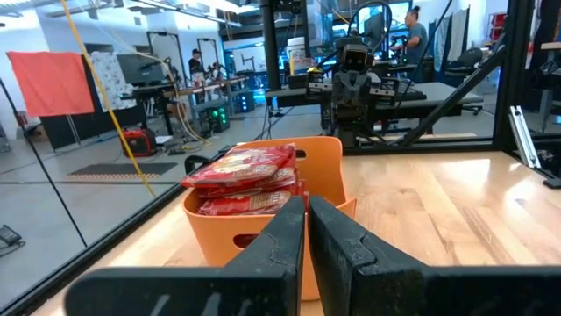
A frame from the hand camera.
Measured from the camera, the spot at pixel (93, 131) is 506.3 cm away.
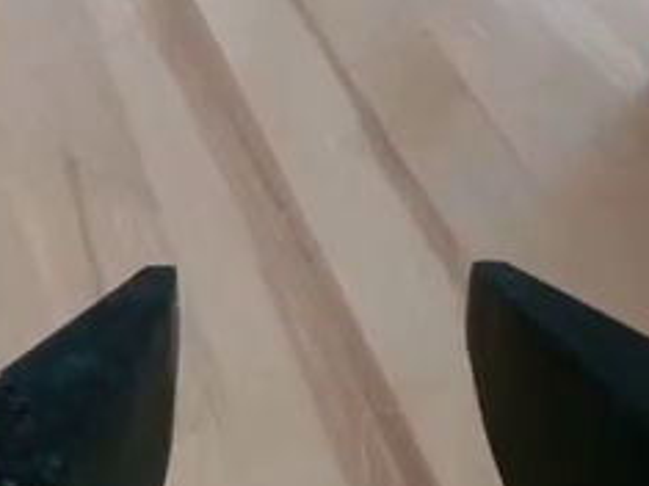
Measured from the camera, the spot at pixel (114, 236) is 27.4 cm away.
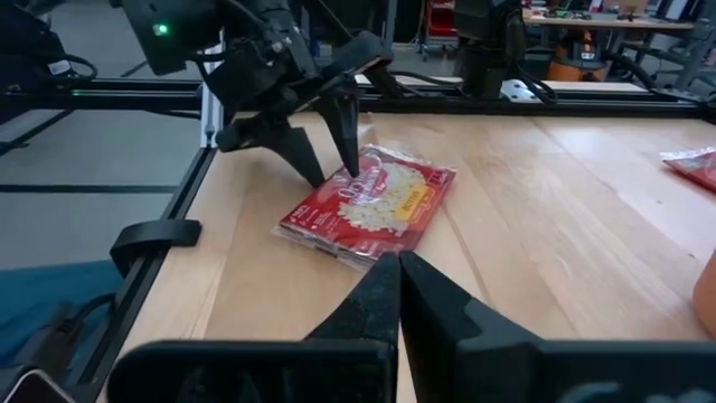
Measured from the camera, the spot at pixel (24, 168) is 183.0 cm away.
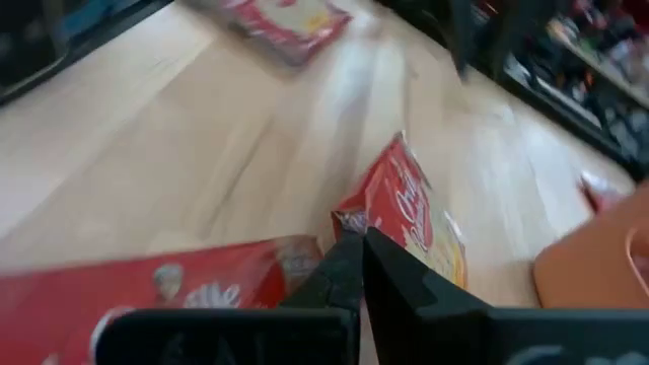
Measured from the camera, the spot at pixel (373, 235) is 9.7 cm away.
